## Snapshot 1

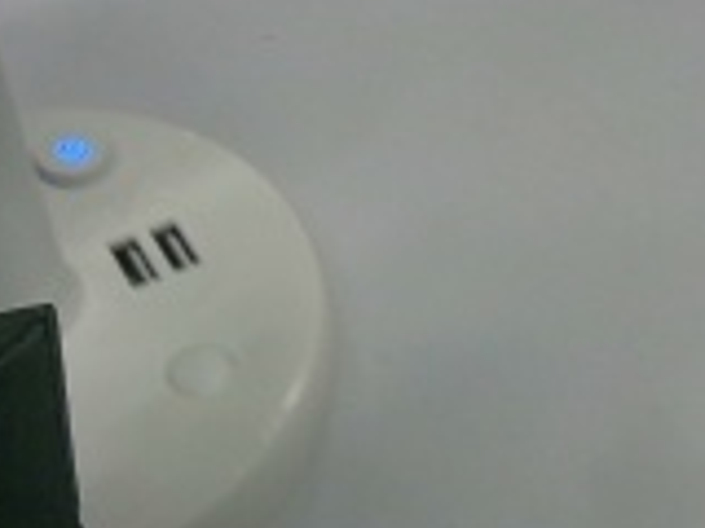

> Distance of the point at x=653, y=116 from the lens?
Close to 27.1 cm.
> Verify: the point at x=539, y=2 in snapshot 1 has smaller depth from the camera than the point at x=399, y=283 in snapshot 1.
No.
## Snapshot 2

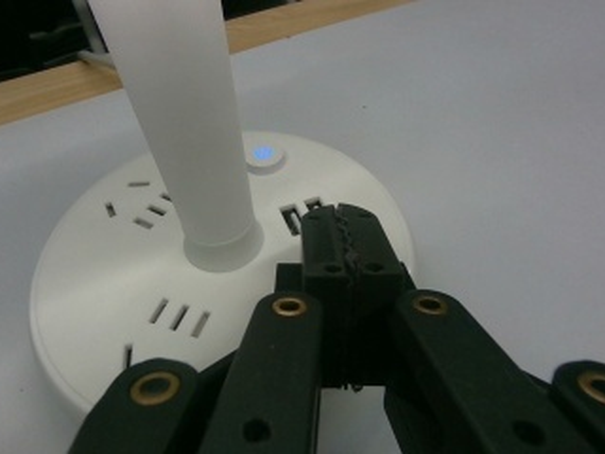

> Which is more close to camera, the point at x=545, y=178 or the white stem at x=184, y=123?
The white stem at x=184, y=123 is nearer.
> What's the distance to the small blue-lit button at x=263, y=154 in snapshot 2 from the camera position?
Roughly 14.8 cm.
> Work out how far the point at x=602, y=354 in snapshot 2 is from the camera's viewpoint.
About 13.0 cm from the camera.
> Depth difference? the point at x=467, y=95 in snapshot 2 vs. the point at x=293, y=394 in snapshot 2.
I'd say 17.8 cm.
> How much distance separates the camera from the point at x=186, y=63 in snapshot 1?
That's 27.8 cm.
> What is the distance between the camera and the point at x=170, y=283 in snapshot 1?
I'd say 18.9 cm.
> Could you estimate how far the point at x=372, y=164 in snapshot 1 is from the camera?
It's about 25.4 cm away.
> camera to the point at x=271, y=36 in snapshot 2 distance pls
Close to 29.0 cm.
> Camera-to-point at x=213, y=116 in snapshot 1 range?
Around 26.4 cm.
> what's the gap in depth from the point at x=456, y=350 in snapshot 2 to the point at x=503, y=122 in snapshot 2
Roughly 15.4 cm.
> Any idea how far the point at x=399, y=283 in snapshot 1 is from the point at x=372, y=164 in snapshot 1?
That's roughly 4.0 cm.
